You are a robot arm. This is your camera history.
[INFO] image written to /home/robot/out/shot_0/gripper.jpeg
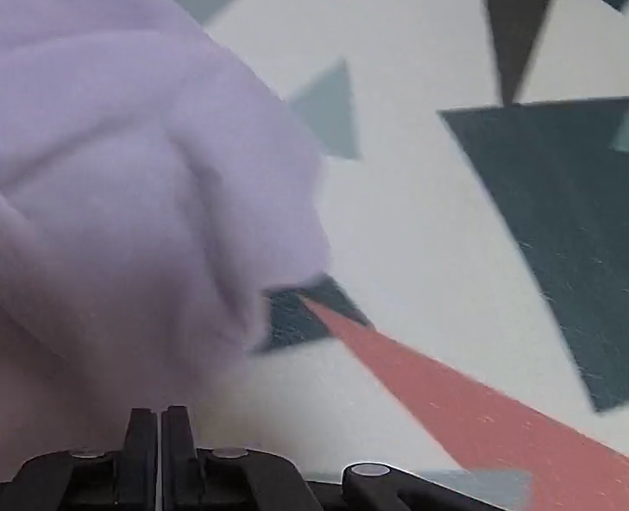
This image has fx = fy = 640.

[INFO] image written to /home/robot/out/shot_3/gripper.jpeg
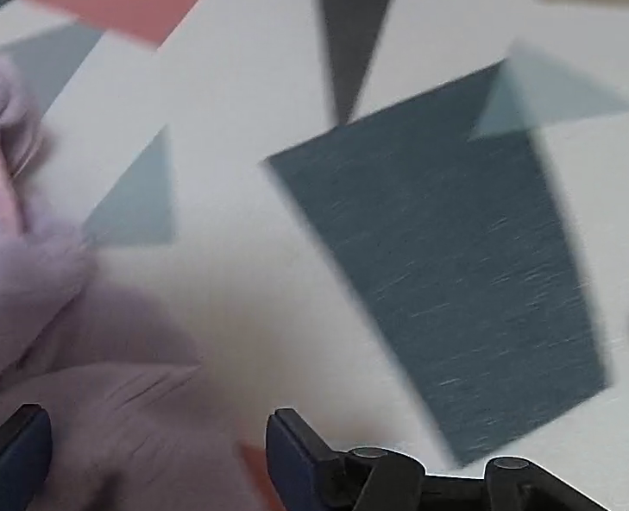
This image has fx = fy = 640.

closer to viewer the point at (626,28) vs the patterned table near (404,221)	the patterned table near (404,221)
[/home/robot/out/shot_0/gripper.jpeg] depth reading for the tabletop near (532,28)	32.3 centimeters
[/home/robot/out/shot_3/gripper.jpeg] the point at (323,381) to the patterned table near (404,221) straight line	6.8 centimeters
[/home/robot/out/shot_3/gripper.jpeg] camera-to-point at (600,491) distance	18.0 centimeters
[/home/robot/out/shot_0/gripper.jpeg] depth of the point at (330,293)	22.0 centimeters
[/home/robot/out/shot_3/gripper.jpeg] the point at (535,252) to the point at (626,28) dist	15.0 centimeters
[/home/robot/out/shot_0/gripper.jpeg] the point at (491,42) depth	31.1 centimeters
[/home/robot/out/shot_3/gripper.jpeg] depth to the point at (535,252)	22.8 centimeters
